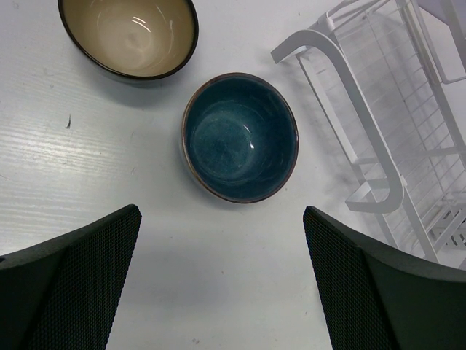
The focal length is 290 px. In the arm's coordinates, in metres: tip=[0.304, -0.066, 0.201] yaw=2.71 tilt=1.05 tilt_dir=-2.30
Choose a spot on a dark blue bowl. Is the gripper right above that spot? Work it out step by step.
Dark blue bowl: at (239, 137)
Spot straight below the gripper: (151, 207)
Gap right in the picture ≈ 0.105 m
Gap up in the picture ≈ 0.089 m
Picture right, in the arm's axes = (cos(yaw), sin(yaw)) = (cos(2.71), sin(2.71)) = (-0.908, 0.418)
Picture up, in the arm's axes = (-sin(yaw), cos(yaw)) = (-0.418, -0.908)
Move = gap right × picture right + gap up × picture up = 0.105 × (-0.908, 0.418) + 0.089 × (-0.418, -0.908) = (-0.133, -0.037) m
New position = tip + move = (0.304, -0.066) + (-0.133, -0.037) = (0.171, -0.103) m
Length of the move = √((-0.133)² + (-0.037)²) = 0.138 m
Lined up (within 0.02 m)? 0.138 ≥ 0.02, so no
